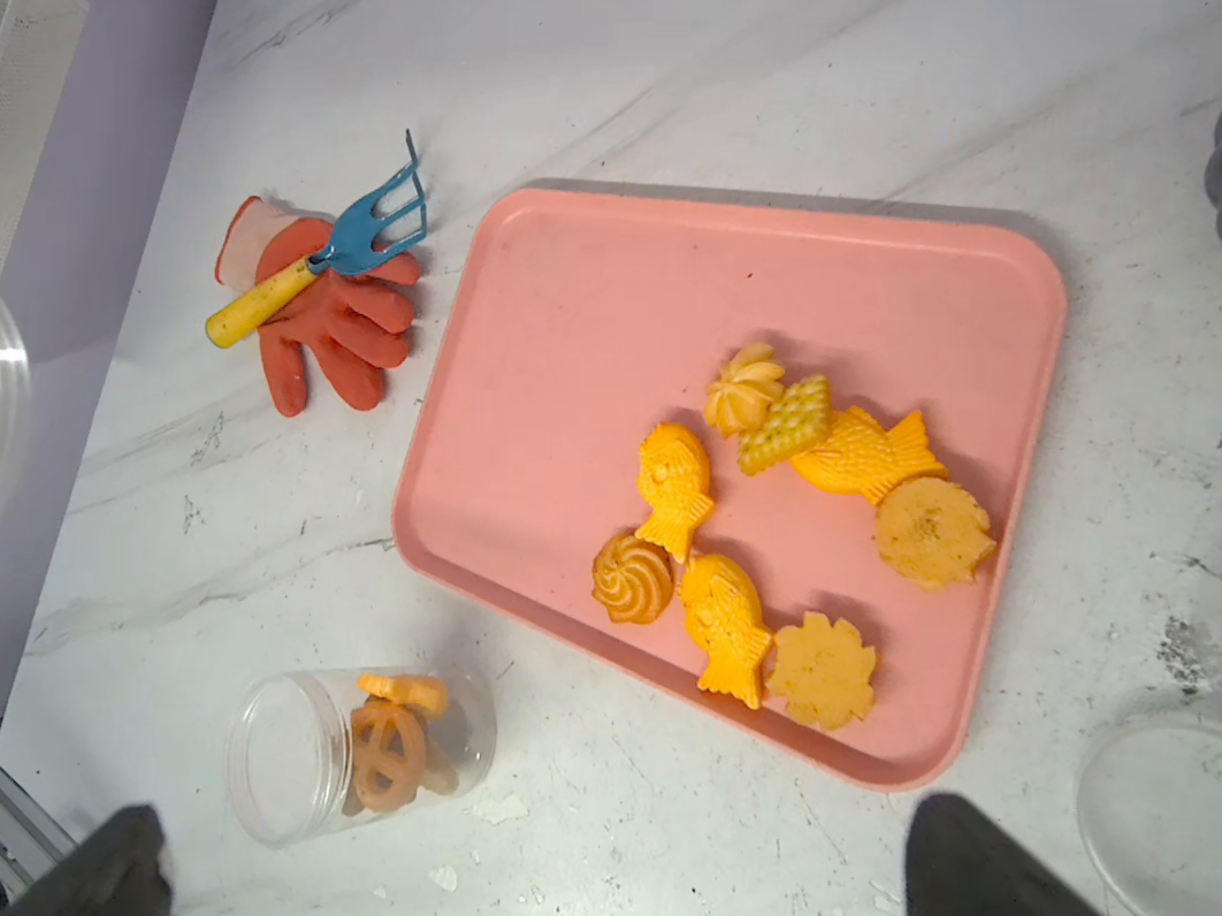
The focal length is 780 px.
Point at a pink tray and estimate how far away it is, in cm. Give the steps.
Pixel: (617, 295)
Edges: (432, 383), (1016, 527)
Apparent size = √((1016 − 432)² + (527 − 383)²) = 601 px
Actual size ≈ 30.9 cm
Depth = focal length × actual size / apparent size = 780 × 30.9 / 601 = 40.1 cm
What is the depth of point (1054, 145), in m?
0.330
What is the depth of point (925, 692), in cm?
30.9
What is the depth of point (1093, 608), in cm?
28.9
